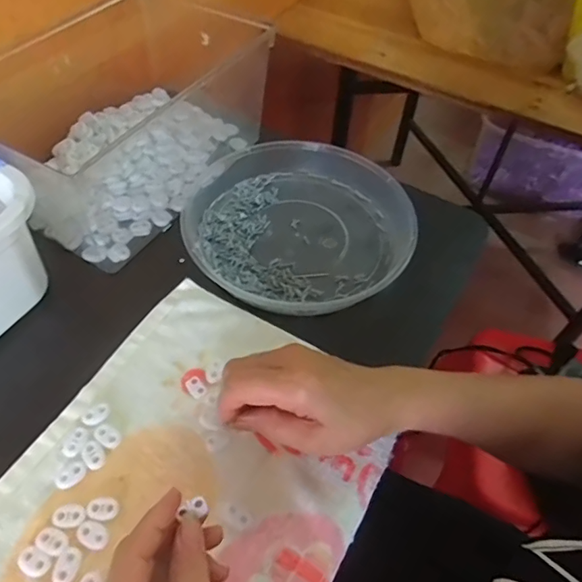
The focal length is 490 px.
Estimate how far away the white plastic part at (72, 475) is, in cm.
35.7
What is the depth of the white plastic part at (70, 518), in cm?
34.0
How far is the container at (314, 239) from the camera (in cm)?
51.9
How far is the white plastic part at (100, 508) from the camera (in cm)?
34.3
